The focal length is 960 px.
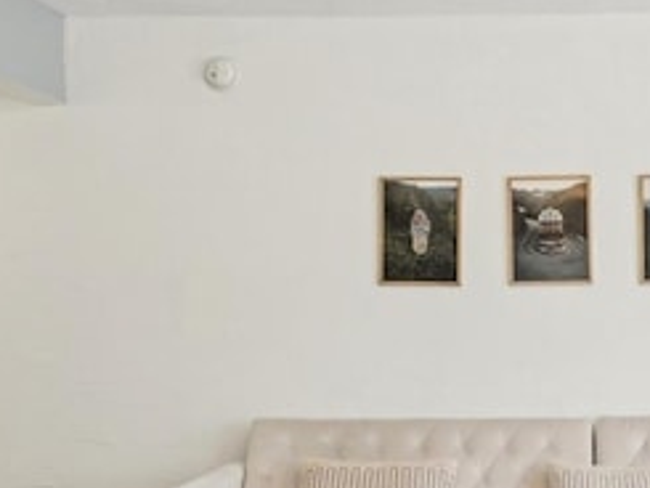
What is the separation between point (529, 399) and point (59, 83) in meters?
2.39

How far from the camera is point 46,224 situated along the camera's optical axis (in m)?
4.42

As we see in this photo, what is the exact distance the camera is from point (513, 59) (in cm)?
404

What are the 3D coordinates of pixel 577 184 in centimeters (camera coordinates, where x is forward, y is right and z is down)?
(396, 106, -25)

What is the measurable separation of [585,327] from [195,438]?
172 centimetres

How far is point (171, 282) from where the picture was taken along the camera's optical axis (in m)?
4.29

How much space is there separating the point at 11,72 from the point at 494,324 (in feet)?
7.00

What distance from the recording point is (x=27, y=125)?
14.6ft

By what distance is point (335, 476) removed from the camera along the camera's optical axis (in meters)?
3.71

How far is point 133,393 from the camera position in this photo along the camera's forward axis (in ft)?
14.1

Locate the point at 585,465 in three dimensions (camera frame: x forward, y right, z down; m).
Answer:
(3.63, 1.02, 0.87)

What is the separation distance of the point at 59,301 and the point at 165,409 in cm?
65

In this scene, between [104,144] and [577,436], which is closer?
[577,436]

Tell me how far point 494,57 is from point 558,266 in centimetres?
93

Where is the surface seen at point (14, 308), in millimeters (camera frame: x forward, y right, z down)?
(4419, -1294, 287)

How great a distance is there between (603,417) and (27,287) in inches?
98.9

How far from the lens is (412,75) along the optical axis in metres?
4.13

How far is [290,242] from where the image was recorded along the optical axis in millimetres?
4199

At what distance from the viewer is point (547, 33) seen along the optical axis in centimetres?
402
